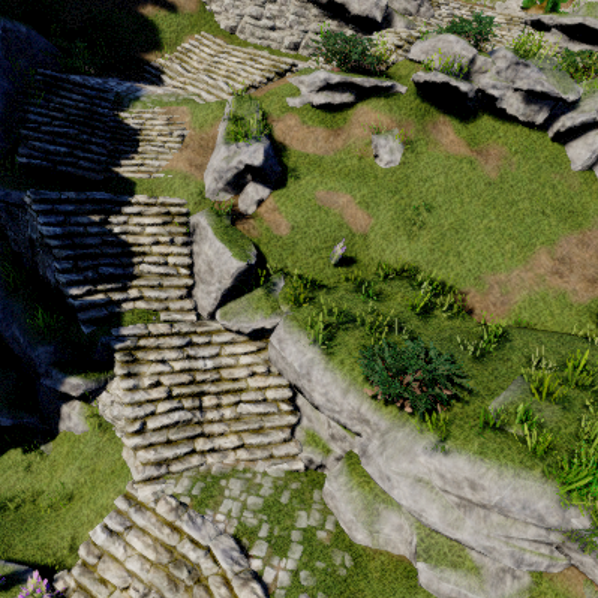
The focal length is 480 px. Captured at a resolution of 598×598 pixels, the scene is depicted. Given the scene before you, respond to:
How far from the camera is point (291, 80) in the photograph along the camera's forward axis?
54.8ft

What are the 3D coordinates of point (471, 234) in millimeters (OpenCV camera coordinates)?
(5165, -1903, 14391)

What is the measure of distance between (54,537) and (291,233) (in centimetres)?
926

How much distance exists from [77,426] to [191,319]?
3.59m

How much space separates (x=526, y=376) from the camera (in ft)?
33.3

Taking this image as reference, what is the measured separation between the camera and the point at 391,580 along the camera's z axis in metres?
8.33

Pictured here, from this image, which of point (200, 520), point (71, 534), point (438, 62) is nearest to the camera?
point (200, 520)

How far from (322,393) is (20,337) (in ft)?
23.4

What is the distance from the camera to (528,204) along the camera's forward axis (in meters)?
15.1

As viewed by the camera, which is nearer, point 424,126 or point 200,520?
point 200,520

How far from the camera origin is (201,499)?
944 centimetres

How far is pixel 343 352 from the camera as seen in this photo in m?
10.3

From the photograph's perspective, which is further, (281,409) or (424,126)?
(424,126)

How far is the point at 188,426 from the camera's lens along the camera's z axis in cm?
1061

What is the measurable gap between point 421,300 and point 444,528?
6.42 meters

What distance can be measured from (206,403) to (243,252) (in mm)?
3882

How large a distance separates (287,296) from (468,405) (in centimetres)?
531

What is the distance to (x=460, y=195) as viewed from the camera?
49.4 ft

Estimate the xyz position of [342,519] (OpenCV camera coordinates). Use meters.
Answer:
(0.88, 4.44, 9.43)

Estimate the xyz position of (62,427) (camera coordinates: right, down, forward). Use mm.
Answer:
(-5580, 3058, 11256)

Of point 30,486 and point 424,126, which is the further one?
point 424,126

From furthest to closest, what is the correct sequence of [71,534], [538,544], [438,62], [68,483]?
1. [438,62]
2. [68,483]
3. [71,534]
4. [538,544]

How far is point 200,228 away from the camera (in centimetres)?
1331
